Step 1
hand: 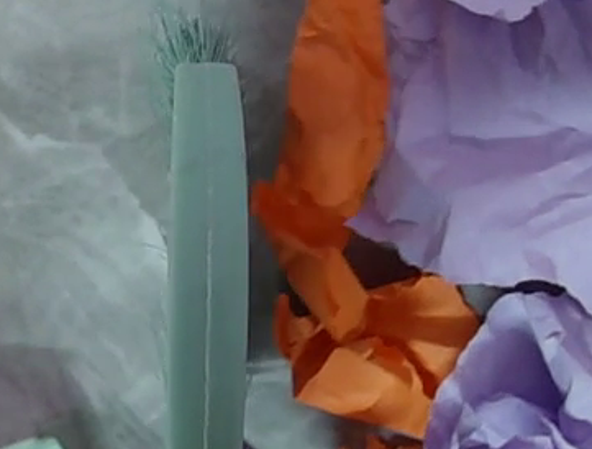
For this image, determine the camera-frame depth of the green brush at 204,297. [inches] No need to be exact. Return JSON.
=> {"answer_in": 3}
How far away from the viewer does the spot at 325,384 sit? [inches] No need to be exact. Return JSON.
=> {"answer_in": 7}
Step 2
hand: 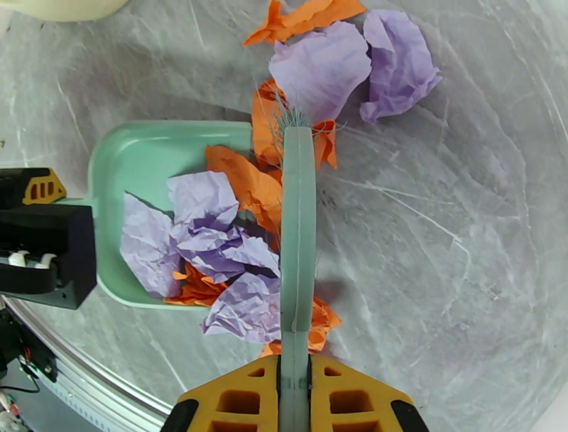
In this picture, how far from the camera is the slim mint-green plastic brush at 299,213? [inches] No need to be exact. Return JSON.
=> {"answer_in": 3}
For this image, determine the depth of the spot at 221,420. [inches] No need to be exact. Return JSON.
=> {"answer_in": 2}
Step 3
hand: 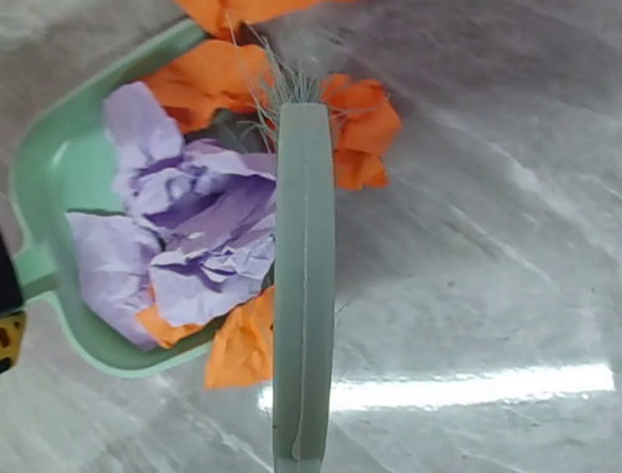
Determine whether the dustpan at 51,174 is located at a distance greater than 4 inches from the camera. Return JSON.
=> {"answer": true}
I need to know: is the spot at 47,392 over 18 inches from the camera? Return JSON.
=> {"answer": false}
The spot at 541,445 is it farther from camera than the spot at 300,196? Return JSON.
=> {"answer": true}
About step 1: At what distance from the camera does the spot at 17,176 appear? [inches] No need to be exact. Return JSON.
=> {"answer_in": 10}
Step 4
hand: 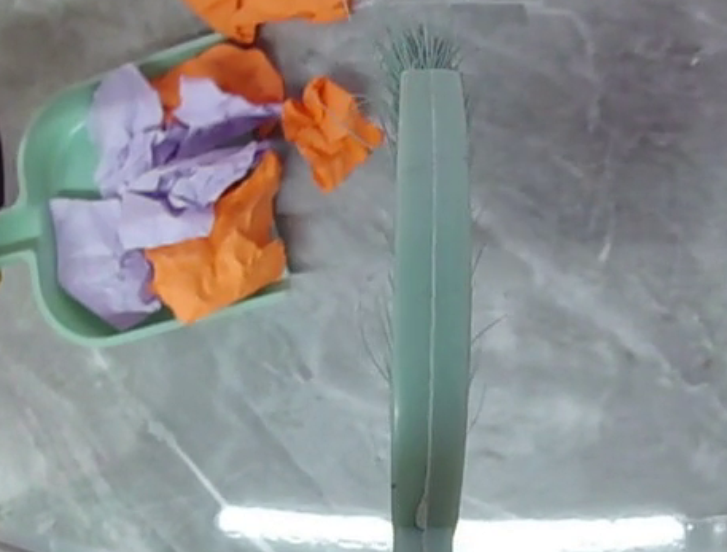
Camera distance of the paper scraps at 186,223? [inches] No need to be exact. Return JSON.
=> {"answer_in": 12}
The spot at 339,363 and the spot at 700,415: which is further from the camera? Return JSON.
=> {"answer": "spot at 339,363"}
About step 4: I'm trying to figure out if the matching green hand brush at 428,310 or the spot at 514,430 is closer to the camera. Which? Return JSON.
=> {"answer": "matching green hand brush at 428,310"}
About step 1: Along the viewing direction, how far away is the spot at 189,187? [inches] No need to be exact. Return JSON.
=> {"answer_in": 3}
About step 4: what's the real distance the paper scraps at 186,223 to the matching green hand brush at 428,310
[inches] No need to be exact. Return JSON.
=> {"answer_in": 10}
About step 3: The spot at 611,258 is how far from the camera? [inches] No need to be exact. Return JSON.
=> {"answer_in": 8}
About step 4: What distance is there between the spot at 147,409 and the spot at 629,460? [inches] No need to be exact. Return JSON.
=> {"answer_in": 10}
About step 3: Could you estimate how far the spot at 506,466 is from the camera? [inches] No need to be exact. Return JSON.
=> {"answer_in": 9}
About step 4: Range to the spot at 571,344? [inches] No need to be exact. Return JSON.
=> {"answer_in": 12}
